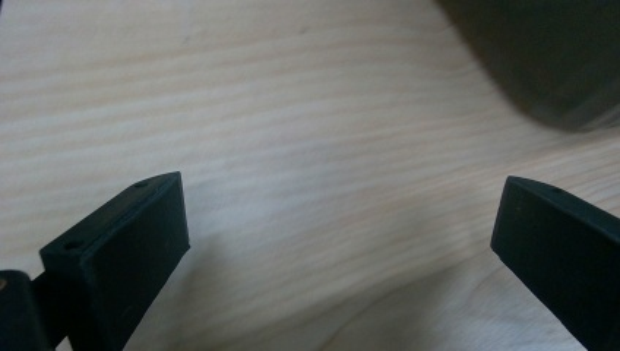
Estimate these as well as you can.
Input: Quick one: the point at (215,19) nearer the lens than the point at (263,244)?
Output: no
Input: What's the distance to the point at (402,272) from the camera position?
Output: Along the camera's viewing axis, the point at (402,272) is 108 mm out.
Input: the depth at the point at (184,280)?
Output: In this image, the depth of the point at (184,280) is roughly 103 mm.
